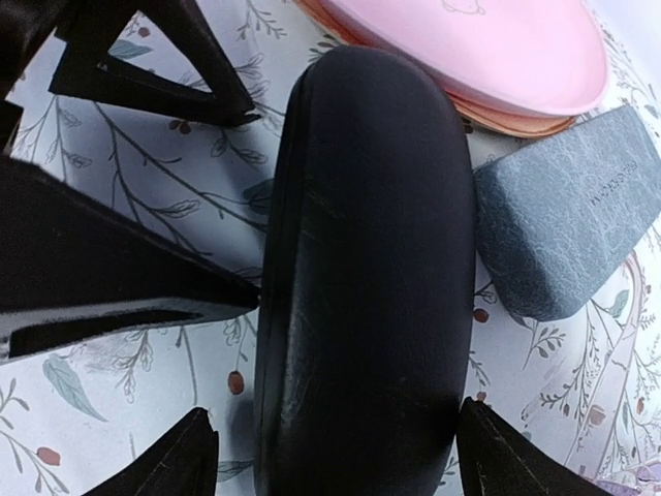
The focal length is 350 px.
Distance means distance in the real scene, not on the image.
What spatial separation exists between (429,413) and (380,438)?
0.049 feet

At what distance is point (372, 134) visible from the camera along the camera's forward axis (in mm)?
84

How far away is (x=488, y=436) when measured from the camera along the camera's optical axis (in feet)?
0.246

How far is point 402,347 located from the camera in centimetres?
7.8

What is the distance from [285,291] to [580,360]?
0.522ft

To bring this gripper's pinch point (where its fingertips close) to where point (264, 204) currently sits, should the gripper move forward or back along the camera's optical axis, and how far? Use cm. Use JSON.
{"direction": "forward", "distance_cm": 3.3}

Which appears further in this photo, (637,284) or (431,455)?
(637,284)

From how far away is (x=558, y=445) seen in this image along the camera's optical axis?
12.9cm

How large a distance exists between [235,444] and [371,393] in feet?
0.203

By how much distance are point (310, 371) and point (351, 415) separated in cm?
1.4

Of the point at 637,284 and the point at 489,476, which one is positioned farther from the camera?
the point at 637,284

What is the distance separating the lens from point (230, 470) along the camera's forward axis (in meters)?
0.102

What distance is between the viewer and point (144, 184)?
118 millimetres

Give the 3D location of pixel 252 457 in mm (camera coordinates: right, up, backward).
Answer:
(-28, -73, -105)

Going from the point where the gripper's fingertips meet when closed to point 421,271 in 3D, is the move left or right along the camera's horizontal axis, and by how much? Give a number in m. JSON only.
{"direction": "right", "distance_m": 0.020}

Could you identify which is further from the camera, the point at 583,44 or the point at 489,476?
the point at 583,44

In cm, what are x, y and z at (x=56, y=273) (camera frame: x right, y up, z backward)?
(-3.5, -0.3, -3.5)

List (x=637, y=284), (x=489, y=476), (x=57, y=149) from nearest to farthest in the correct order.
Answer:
(x=489, y=476), (x=57, y=149), (x=637, y=284)

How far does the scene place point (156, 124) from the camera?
125 millimetres

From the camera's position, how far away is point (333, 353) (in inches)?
2.93

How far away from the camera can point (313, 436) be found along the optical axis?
0.234 ft

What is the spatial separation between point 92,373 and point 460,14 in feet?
0.777

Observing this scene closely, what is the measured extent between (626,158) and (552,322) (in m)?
0.097

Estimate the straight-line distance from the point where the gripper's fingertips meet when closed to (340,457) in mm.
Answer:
21

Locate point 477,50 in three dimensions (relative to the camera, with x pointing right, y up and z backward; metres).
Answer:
(0.074, 0.099, -0.150)

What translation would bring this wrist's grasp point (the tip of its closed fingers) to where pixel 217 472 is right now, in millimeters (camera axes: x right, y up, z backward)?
(-40, -23, -3)

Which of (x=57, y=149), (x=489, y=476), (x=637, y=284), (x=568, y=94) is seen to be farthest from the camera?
(x=637, y=284)
